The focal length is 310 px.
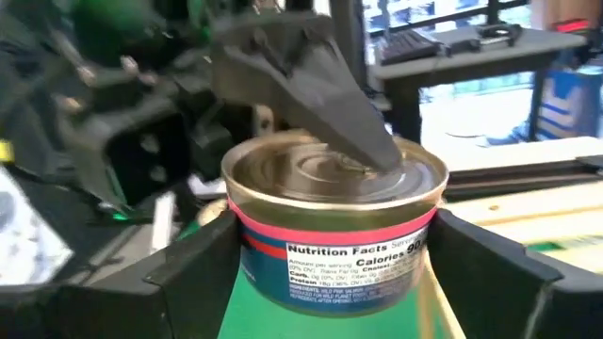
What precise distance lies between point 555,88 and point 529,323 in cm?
274.9

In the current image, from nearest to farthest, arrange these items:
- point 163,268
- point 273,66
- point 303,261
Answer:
point 163,268 → point 303,261 → point 273,66

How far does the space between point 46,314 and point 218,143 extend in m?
0.115

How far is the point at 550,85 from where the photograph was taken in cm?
216.6

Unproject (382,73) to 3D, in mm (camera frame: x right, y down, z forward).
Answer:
(225, -292, 910)

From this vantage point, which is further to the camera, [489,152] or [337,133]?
[489,152]

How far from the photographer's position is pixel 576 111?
6.466 ft

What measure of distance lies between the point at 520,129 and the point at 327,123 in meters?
2.657

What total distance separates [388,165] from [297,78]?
47mm

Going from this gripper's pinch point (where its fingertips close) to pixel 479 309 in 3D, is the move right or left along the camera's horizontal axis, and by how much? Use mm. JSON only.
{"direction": "right", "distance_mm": 33}

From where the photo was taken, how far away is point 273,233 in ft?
0.289

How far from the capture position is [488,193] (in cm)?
48.2

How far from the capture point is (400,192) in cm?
9.3

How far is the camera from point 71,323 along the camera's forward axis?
38 mm

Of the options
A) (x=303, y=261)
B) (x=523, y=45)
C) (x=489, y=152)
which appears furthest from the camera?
(x=523, y=45)

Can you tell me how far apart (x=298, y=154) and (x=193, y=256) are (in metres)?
0.058

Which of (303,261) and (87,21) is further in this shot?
(87,21)

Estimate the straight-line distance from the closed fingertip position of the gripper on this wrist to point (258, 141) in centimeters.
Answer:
4.5

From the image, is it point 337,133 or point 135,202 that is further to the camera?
point 135,202

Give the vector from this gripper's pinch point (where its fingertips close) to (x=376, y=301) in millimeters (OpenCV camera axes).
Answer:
(11, 22, -15)

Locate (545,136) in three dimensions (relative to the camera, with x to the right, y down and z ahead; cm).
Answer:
(167.7, -25.3, 213.1)

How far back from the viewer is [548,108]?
2.155 m

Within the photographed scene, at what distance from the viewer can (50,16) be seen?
13.8 cm

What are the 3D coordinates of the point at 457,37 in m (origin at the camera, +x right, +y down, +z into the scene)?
(0.502, -0.452, 1.018)

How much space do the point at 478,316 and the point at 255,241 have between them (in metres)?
0.064

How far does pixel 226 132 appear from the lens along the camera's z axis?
14.7cm

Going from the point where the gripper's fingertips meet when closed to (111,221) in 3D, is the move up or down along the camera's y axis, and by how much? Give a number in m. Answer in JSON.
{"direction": "down", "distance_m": 0.096}
